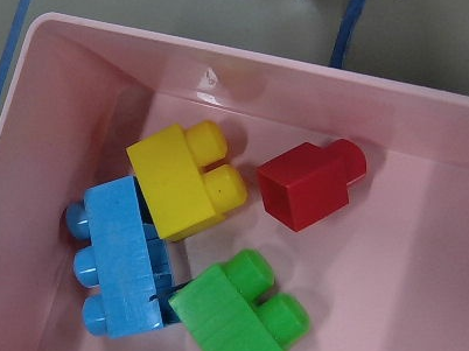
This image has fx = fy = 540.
Input: If a vertical line swept across the image from right to left, which would it hit last: the long blue three-stud brick at <123, 257> or the green brick at <236, 323>?
Output: the long blue three-stud brick
Input: Splitting the photo down the middle, which half would be wrong to throw away if the long blue three-stud brick at <123, 257> is needed, right or left?
Output: left
Input: In a frame centered on the small red brick at <309, 185> with image x pointing right, is the x coordinate of the yellow brick at <182, 181> positive or negative?
Output: negative
Input: Turn this picture upside down. Is the small red brick at <309, 185> then on the left or right of the yellow brick at <182, 181>?
Output: left
Input: Which of the long blue three-stud brick at <123, 257> or the green brick at <236, 323> sits with a smaller gap to the image's lower border?
Output: the green brick
